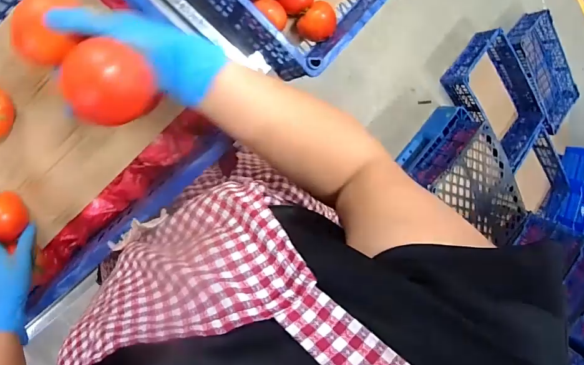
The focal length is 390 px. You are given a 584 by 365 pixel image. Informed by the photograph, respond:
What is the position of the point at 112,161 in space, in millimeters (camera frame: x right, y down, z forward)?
(-227, -23, 451)

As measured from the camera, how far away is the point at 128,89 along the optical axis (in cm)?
25.4

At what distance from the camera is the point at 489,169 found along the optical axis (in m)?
1.316

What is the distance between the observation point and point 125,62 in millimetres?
247

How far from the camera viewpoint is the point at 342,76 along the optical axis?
145.9cm

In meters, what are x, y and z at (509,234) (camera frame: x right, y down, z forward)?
(0.959, 0.258, 1.464)

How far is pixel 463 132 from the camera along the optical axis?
141.4 cm

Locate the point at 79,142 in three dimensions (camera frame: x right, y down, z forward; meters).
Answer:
(-0.269, -0.046, 0.434)

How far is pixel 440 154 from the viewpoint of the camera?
141.0 centimetres

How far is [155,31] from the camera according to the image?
0.273 m

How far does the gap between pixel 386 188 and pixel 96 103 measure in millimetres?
227

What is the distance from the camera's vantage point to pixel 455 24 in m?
1.529

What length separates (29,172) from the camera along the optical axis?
426 millimetres
